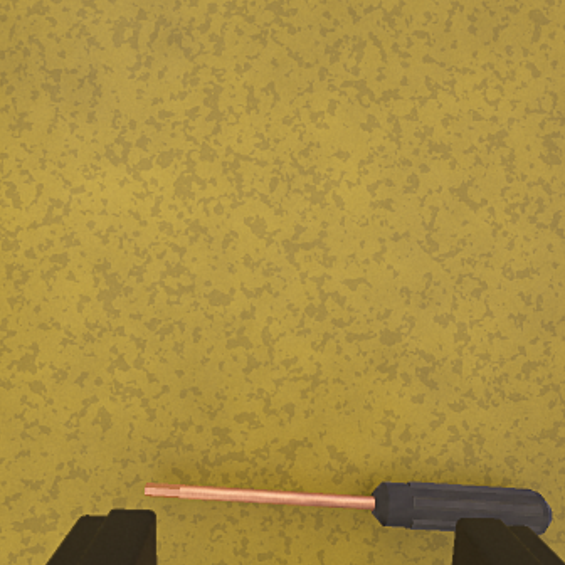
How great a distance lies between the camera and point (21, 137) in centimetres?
15.4

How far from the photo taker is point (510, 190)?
0.163 meters

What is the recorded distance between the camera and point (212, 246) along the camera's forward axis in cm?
15.3

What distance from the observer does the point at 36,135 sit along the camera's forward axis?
15.5 cm

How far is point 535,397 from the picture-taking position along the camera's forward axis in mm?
152

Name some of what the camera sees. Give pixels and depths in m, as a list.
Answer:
- screwdriver [396,503]: 0.132 m

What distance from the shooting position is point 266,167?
0.520 ft

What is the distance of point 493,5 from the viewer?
173 millimetres

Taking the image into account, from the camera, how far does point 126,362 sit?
14.5 cm
